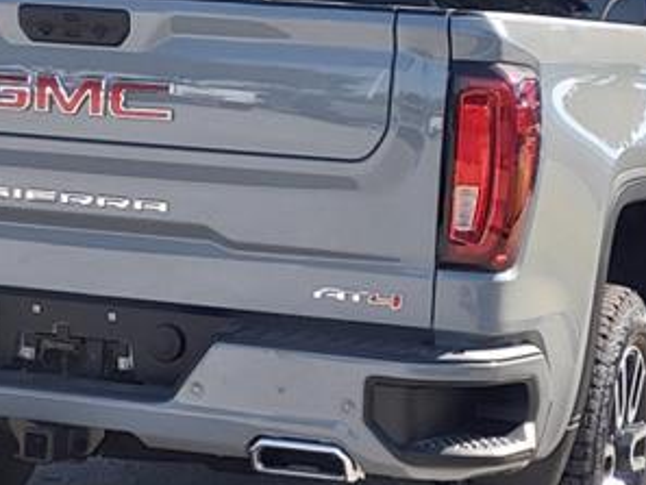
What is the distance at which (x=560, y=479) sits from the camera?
4127mm

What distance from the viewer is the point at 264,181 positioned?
12.3 feet

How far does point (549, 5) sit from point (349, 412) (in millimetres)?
2111

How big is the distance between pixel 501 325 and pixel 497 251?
16 cm

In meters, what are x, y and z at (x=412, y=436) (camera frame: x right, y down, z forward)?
(0.20, 0.43, 3.72)

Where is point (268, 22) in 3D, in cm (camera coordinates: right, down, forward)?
(-12, -49, 372)

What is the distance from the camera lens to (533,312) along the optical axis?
3.78 m

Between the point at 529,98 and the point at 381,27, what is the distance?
361 mm

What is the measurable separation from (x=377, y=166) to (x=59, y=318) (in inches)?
35.6

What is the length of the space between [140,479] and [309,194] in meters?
2.38

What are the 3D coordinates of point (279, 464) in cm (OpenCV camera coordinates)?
(-10, 50, 378)

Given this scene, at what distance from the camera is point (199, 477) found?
5.83 meters

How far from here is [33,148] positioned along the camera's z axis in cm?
392

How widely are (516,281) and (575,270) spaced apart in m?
0.31

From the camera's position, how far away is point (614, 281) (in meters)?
4.79

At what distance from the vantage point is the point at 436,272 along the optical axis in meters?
3.65

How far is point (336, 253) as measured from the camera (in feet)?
12.2

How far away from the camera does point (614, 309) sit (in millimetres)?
4344
